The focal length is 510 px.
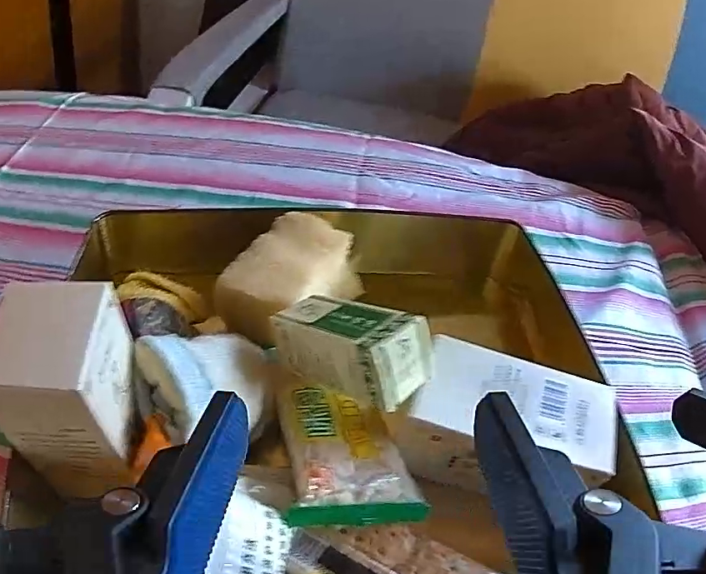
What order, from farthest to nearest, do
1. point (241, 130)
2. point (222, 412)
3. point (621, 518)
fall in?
point (241, 130)
point (222, 412)
point (621, 518)

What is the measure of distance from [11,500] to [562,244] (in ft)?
1.278

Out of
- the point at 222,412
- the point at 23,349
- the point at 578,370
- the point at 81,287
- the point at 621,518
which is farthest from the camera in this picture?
the point at 578,370

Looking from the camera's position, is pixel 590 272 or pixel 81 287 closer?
pixel 81 287

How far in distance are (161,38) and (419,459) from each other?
1218 mm

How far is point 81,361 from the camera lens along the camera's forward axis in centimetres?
14.6

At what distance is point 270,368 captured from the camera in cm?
23.4

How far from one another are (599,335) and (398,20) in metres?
0.697

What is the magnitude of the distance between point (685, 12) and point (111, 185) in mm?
957

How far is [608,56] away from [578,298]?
26.30 inches

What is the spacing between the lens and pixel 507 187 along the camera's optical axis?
1.395 ft

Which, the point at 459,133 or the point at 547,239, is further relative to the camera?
the point at 459,133

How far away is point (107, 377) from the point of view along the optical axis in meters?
0.162

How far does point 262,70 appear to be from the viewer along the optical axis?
898 millimetres

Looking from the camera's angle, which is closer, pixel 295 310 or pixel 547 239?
pixel 295 310

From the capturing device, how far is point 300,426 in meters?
0.210

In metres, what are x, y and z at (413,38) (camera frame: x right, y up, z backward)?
(0.103, 0.429, -0.810)

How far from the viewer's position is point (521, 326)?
30.5cm

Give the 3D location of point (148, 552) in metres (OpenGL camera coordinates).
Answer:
(-0.032, -0.042, -0.069)

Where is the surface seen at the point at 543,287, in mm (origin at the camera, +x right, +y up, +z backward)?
(111, -1, -286)

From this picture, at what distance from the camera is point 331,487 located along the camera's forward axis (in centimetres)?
18.8

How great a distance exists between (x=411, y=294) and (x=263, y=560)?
19.5 centimetres

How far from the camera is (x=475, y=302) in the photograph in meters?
0.320
